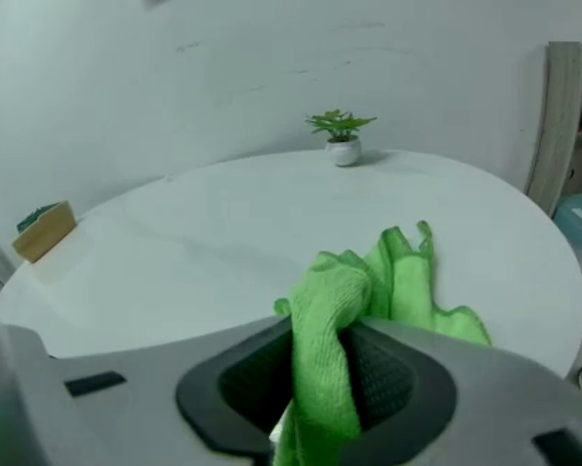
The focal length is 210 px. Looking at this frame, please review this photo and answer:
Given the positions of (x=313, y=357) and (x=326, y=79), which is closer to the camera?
(x=313, y=357)

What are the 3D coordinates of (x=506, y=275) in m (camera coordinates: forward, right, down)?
(0.107, 0.160, 0.037)

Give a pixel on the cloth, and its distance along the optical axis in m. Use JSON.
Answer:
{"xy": [330, 328], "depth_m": 0.090}

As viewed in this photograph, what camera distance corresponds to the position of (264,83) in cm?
42.0

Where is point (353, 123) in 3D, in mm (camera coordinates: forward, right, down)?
(277, 93, -166)

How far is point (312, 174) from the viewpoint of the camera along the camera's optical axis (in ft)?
1.076

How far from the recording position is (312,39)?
347 millimetres

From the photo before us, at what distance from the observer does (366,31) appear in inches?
12.52

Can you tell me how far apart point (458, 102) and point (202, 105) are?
67.7 centimetres

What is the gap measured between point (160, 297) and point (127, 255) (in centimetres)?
14.2

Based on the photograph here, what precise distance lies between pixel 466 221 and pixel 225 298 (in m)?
0.235

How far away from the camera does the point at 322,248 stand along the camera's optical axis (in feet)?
0.618

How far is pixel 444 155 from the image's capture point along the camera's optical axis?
46.8cm

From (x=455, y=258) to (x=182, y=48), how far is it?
66.5 centimetres

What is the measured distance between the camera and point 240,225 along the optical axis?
0.256 meters

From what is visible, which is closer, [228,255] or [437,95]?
[228,255]

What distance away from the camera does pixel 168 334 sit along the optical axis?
0.153 m

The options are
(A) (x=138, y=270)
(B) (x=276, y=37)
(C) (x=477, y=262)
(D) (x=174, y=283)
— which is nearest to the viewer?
(C) (x=477, y=262)
